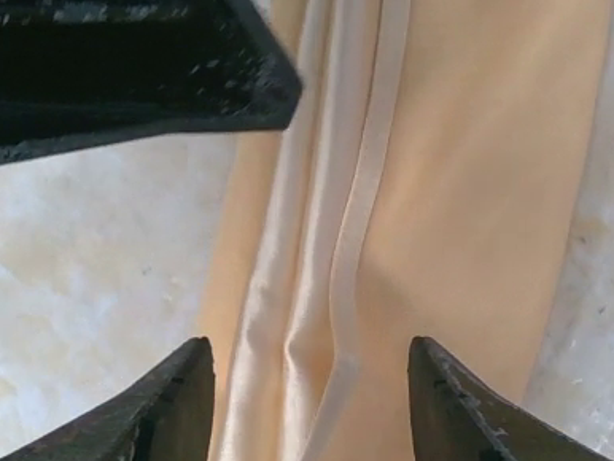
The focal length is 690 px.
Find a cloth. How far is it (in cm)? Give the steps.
Pixel: (390, 242)
Edge pixels: (225, 211), (556, 281)
Apparent size = sqrt((556 - 225)**2 + (281 - 211)**2) = 338 px
Physical size ~ 10.5 cm
Depth = focal length * physical size / apparent size = 690 * 10.5 / 338 = 21.4 cm
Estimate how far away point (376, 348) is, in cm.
20.4
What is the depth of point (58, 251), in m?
0.241
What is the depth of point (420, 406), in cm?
13.0
